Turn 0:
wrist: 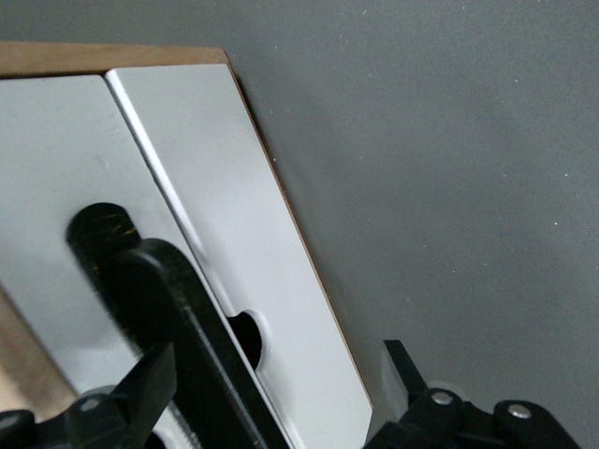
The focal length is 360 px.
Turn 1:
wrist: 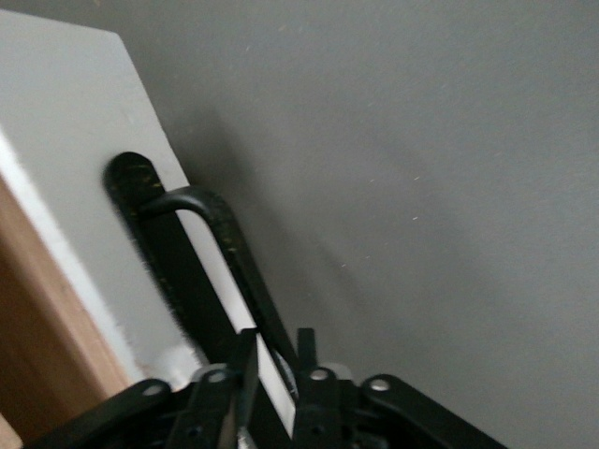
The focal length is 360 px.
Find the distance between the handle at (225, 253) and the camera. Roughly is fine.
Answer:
0.15 metres.
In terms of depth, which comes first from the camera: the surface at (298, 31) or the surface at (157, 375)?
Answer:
The surface at (157, 375).
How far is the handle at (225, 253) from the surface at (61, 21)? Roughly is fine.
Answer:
0.27 metres.
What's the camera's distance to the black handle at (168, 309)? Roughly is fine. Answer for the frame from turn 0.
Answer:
0.15 metres.
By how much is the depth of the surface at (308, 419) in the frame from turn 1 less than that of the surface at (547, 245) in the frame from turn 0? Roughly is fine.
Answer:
0.15 metres.
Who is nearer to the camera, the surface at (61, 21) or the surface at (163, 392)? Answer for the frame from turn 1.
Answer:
The surface at (163, 392).
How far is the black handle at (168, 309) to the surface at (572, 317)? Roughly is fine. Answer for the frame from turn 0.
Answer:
0.27 metres.
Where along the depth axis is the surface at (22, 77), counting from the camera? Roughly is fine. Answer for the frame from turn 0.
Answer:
0.14 metres.
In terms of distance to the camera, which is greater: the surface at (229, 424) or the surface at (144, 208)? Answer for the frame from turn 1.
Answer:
The surface at (144, 208).
